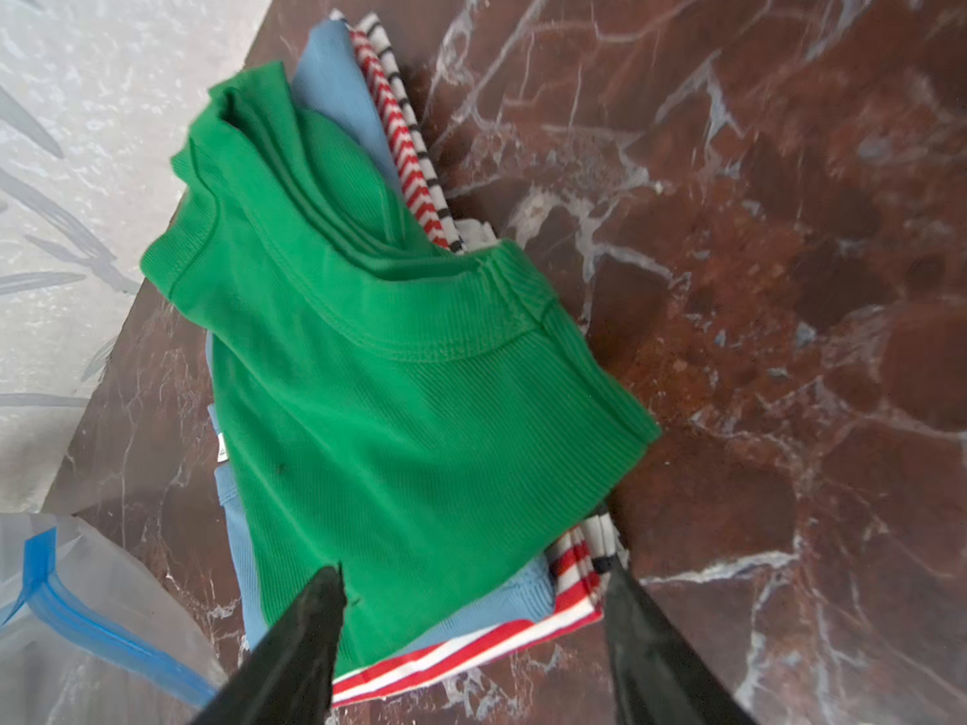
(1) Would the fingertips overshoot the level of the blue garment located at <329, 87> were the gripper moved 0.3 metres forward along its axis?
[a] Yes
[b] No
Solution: a
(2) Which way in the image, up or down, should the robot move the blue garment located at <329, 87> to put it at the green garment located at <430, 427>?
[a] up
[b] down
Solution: b
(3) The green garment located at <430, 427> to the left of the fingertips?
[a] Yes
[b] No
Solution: a
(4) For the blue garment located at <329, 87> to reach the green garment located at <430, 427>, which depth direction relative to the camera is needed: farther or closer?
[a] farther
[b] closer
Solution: b
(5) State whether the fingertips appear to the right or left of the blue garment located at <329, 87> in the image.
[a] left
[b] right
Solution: b
